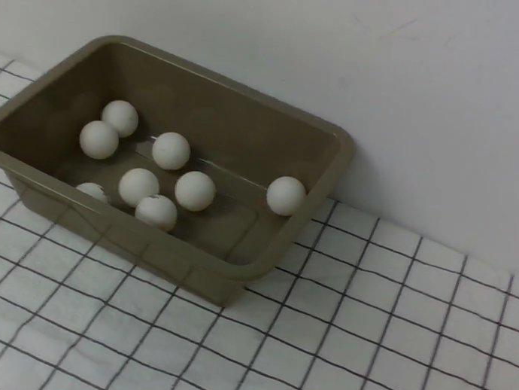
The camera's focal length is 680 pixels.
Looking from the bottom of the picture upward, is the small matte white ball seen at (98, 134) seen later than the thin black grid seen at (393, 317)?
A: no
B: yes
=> B
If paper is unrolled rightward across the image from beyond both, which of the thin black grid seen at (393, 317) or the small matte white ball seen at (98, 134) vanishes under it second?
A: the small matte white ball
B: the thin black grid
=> B
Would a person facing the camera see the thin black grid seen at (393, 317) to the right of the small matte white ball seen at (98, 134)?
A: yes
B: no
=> B
